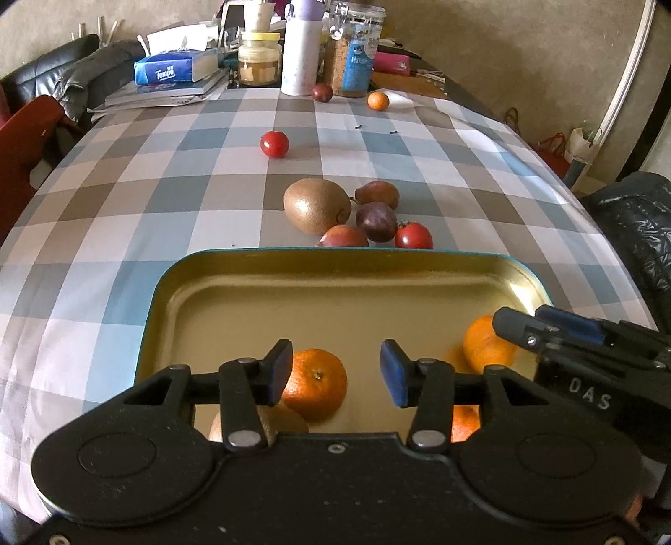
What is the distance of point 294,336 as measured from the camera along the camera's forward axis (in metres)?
0.22

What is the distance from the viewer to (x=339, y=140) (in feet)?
1.35

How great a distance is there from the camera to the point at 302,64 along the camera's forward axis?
0.47 meters

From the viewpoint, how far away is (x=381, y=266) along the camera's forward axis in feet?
0.81

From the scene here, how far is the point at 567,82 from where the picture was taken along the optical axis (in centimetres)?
142.8

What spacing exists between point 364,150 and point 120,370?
37.8 cm

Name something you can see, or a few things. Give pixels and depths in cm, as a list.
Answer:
- small orange [378, 100]: 49.4 cm
- gold tray [159, 301]: 18.9 cm
- bottle [298, 59]: 45.9 cm
- kiwi [316, 205]: 25.2 cm
- checked cloth [138, 209]: 28.0 cm
- lone tomato [274, 144]: 34.2 cm

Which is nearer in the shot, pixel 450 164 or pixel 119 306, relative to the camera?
pixel 119 306

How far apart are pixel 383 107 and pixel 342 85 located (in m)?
0.09

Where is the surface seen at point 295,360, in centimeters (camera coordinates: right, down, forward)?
(-2.5, 5.0, 17.5)

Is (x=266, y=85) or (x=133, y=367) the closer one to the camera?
(x=133, y=367)

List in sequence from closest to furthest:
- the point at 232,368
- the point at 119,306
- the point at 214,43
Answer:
the point at 232,368, the point at 119,306, the point at 214,43

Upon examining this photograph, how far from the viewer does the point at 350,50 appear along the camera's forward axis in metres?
0.46

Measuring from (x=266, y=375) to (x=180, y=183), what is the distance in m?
0.29

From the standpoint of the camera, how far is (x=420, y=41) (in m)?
1.33

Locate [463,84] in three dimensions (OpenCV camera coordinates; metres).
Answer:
(0.756, -1.138, 1.531)

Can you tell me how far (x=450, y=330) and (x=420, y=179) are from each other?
216mm

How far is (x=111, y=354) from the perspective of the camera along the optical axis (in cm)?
18.2
